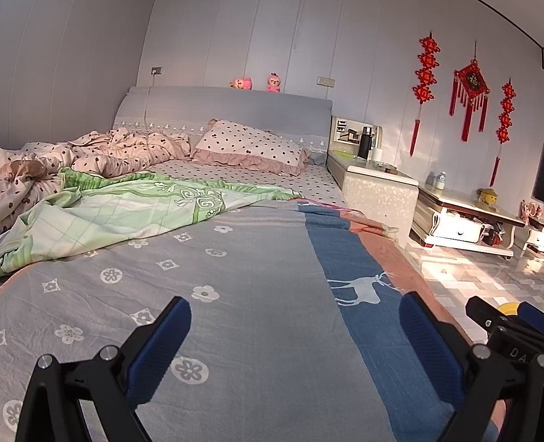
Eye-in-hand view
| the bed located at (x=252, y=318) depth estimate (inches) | 14.8 |
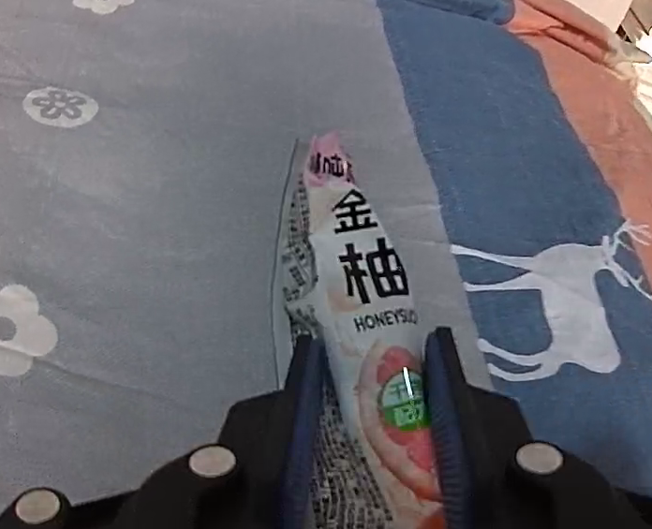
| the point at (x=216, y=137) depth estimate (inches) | 12.7 |
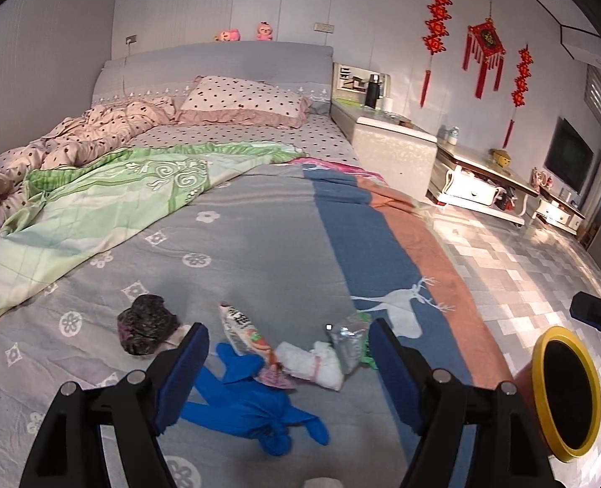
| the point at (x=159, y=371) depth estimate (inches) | 2.7 |
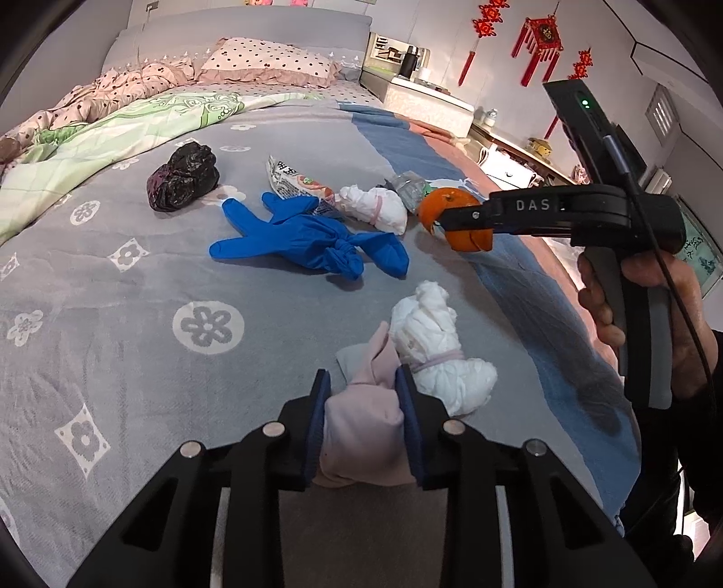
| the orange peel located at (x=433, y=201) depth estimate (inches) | 8.6 |
